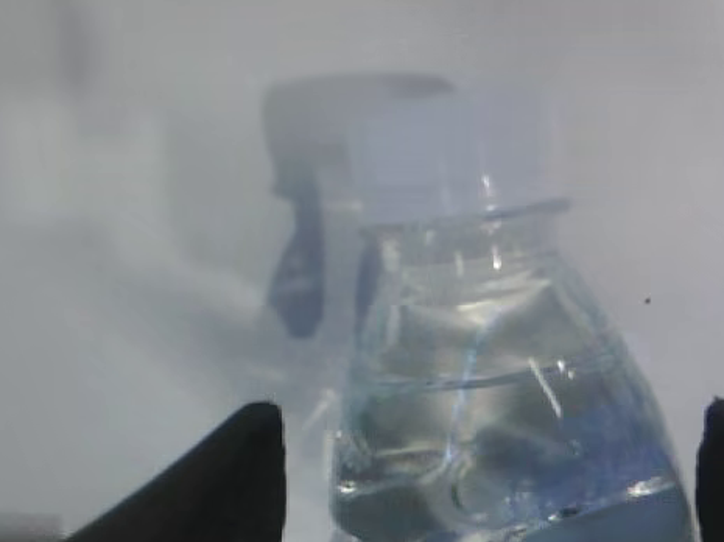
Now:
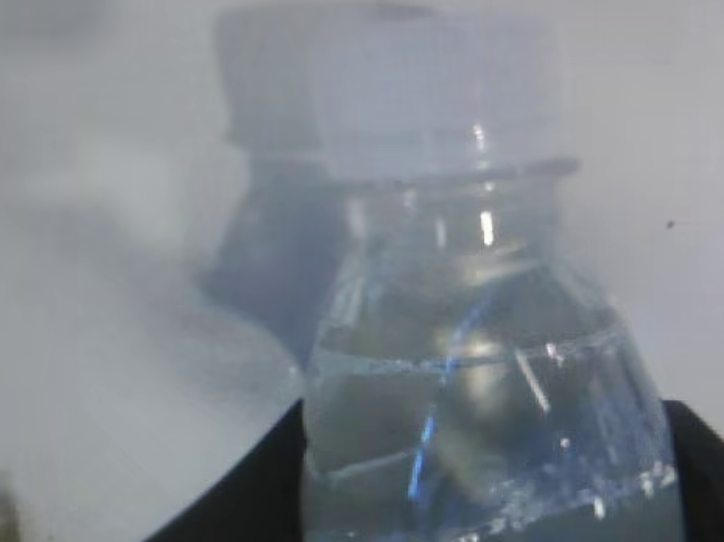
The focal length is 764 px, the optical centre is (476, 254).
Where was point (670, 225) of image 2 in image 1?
[645, 301]
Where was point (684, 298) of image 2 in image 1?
[660, 366]
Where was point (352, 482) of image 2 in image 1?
moved
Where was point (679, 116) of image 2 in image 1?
[652, 211]
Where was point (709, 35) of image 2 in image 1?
[675, 145]
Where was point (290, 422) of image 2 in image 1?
on the gripper
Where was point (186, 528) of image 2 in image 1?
on the gripper
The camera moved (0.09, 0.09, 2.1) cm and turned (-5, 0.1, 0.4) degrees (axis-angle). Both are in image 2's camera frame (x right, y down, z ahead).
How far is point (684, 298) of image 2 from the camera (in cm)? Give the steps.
Match in image 1: (660, 366)
Lens distortion: small
Without the rotation = (660, 366) rotated by (5, -0.1, -0.4) degrees = (658, 297)
Shift in x = 658 - 684 = -26 px
Pixels from centre = 658 - 476 = 182 px
Depth = (focal length * move right - pixels from centre * move ahead) / shift = (764 * 0.09 - 182 * 2.1) / (-26) = (68.76 - 382.2) / (-26) = -313.44 / (-26) = 12.1 cm
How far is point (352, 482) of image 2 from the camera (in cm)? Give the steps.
Match in image 1: it moved, so can't triangulate
Estimated depth: about 10.1 cm
